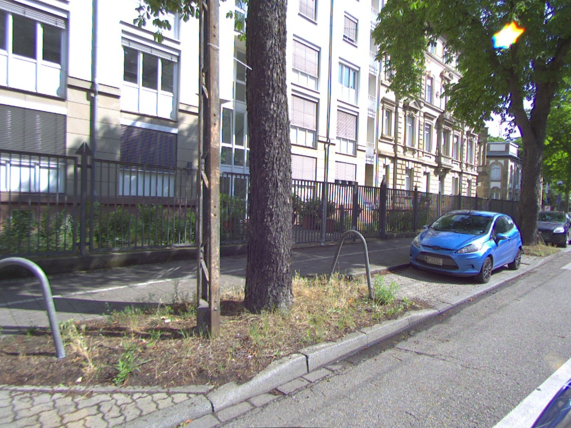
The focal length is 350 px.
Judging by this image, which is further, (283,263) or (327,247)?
(327,247)

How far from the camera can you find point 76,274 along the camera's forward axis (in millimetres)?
6244

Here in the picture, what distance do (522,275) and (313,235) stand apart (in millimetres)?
6843

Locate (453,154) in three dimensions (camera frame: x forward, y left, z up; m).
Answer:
(32.33, -15.43, 5.28)

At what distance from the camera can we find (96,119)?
1187 centimetres

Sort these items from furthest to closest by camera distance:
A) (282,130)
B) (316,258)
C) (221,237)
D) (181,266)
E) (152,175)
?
(152,175) > (316,258) > (181,266) > (282,130) > (221,237)

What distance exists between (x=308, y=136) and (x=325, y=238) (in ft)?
26.9

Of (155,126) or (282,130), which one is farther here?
(155,126)

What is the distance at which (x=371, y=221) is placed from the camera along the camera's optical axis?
16840 mm

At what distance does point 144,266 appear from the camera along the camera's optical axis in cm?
697

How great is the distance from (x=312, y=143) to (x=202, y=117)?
16.4m

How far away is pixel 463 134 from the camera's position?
33648mm

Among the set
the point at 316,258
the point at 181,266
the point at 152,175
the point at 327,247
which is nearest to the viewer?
the point at 181,266

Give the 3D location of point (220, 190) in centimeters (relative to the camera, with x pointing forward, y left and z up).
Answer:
(352, 64, 22)

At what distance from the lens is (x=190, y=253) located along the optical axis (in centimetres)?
798

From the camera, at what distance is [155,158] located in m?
13.4

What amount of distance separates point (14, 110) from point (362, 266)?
10861mm

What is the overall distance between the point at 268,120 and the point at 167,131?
10.7 metres

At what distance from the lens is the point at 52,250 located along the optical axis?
6.65 meters

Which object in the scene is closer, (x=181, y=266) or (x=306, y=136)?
(x=181, y=266)

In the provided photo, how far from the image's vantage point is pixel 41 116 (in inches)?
433

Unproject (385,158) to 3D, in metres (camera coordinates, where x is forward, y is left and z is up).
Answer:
(24.45, -6.99, 3.73)

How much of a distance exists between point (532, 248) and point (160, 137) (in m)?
13.7
